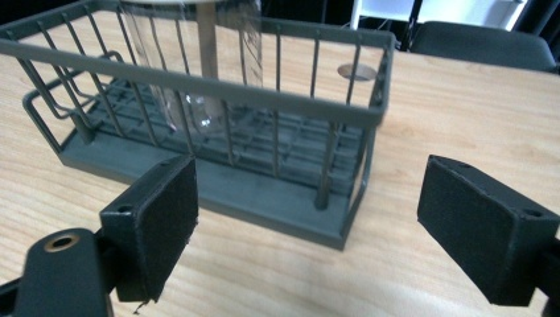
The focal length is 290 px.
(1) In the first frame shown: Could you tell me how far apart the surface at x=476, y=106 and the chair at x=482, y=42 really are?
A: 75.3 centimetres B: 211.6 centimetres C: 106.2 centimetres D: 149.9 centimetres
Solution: A: 75.3 centimetres
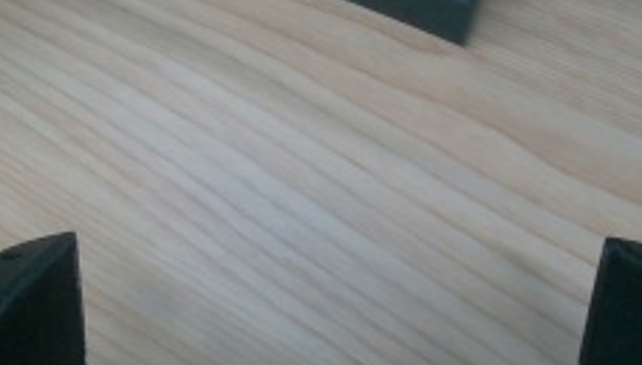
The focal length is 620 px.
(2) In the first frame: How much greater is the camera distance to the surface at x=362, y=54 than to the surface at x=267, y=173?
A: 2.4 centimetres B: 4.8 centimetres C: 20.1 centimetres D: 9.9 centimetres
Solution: C: 20.1 centimetres
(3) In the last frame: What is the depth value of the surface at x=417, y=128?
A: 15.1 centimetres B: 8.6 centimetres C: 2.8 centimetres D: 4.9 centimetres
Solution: A: 15.1 centimetres
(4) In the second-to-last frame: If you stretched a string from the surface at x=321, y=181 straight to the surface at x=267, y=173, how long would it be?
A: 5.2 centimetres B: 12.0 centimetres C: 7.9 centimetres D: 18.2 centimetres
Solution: A: 5.2 centimetres
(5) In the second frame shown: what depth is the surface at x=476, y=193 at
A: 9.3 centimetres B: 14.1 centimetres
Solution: B: 14.1 centimetres
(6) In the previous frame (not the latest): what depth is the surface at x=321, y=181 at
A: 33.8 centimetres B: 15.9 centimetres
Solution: B: 15.9 centimetres
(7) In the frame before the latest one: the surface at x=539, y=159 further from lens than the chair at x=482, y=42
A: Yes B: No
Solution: B: No
